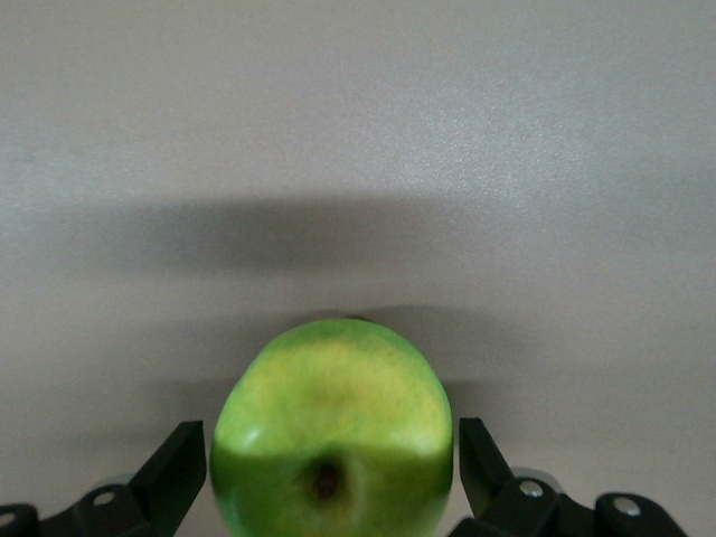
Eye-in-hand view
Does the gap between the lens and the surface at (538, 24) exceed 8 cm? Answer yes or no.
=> yes
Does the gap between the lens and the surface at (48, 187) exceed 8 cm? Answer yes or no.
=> yes
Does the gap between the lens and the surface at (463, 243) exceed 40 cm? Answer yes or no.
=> no
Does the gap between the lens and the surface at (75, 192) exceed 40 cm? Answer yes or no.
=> no
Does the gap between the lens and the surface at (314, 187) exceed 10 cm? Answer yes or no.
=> yes
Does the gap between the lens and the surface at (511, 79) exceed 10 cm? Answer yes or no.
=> yes
